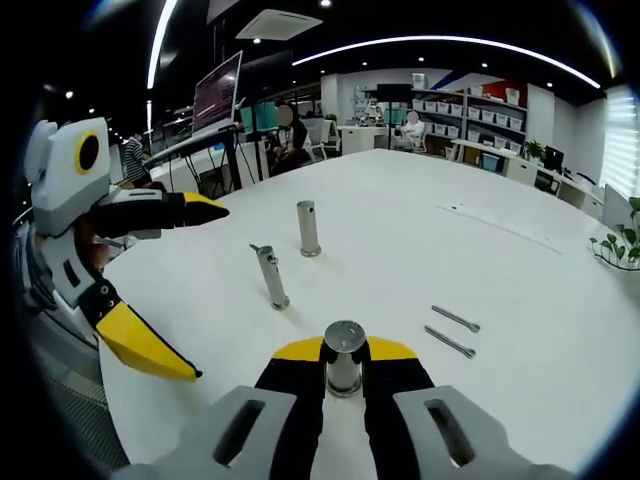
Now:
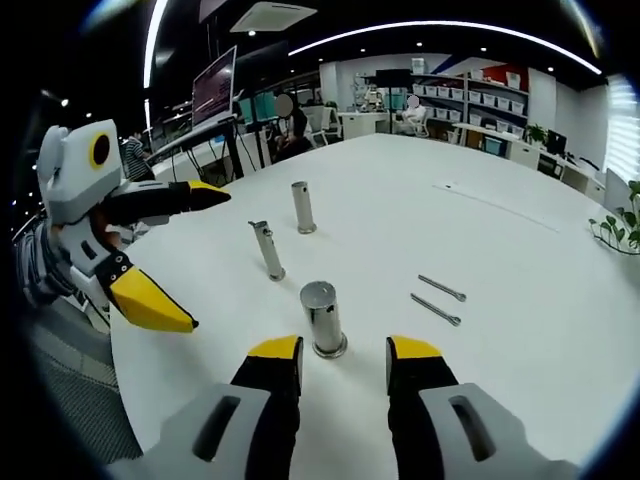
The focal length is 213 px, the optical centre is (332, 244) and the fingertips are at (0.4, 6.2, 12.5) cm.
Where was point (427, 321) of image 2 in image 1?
[441, 353]
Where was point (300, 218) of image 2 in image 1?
[304, 240]
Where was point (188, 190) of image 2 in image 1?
[183, 203]
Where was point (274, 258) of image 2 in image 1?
[278, 286]
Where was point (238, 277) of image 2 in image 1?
[237, 303]
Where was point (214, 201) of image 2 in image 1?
[211, 216]
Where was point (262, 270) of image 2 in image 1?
[263, 296]
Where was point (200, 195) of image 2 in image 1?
[196, 209]
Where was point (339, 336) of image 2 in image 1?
[356, 375]
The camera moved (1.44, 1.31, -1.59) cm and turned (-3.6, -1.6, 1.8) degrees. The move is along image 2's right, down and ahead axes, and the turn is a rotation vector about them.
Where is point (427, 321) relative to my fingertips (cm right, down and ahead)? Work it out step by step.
In image 1: (441, 353)
Lens distortion: too large to triangulate
Depth by eye: about 15.4 cm
Right of the camera: about 7.8 cm
Down from the camera: about 6.3 cm
From the fingertips = (right, down, depth) - fingertips = (7.8, 6.3, 15.4) - (0.4, 6.2, 12.5) = (7.4, 0.1, 2.9) cm
Between the fingers? no
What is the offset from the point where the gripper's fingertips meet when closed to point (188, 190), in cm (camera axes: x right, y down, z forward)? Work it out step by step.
In image 1: (183, 203)
Lens distortion: too large to triangulate
Depth by eye: about 16.1 cm
Right of the camera: about -13.6 cm
Down from the camera: about -5.1 cm
From the fingertips = (right, down, depth) - fingertips = (-13.6, -5.1, 16.1) - (0.4, 6.2, 12.5) = (-14.0, -11.3, 3.6) cm
Between the fingers? no
